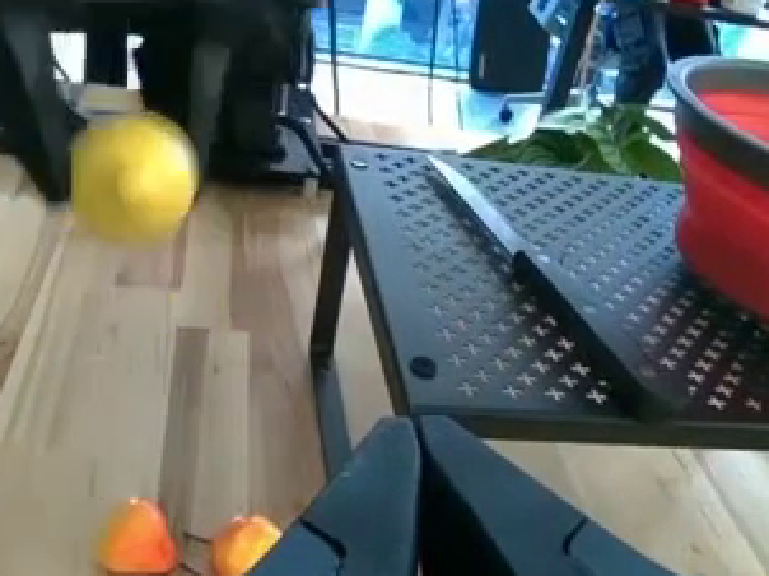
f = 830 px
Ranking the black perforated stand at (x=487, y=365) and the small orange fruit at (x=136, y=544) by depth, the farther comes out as the small orange fruit.
